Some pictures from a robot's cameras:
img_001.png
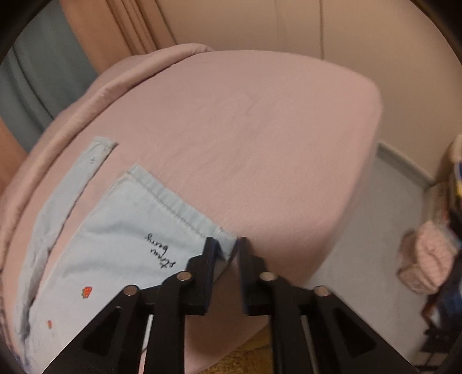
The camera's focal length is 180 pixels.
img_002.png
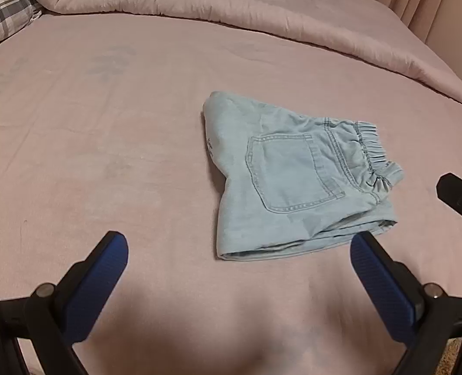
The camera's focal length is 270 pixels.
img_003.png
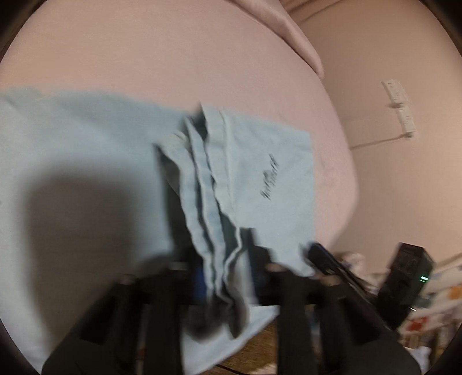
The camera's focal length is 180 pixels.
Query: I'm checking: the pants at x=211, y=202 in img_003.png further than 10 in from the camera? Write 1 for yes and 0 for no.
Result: 0
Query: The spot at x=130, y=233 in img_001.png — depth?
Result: 5.1 in
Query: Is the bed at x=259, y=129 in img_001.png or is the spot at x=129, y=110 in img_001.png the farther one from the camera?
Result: The spot at x=129, y=110 in img_001.png
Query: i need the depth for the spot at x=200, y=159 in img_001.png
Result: 6.2 in
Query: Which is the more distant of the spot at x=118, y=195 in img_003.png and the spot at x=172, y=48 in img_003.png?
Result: The spot at x=172, y=48 in img_003.png
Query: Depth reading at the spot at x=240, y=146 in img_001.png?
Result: 6.1 in
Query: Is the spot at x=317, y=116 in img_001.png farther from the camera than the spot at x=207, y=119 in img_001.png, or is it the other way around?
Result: The spot at x=207, y=119 in img_001.png
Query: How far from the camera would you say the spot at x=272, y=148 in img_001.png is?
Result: 5.7 in
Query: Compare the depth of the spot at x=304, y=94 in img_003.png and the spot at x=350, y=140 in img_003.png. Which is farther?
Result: The spot at x=350, y=140 in img_003.png
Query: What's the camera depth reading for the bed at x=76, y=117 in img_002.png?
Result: 13.1 in
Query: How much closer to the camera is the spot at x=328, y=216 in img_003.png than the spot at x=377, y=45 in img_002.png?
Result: 11.9 in
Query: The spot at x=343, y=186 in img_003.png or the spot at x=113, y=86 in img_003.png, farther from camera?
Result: The spot at x=343, y=186 in img_003.png
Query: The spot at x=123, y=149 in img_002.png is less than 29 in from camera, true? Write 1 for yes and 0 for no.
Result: 1
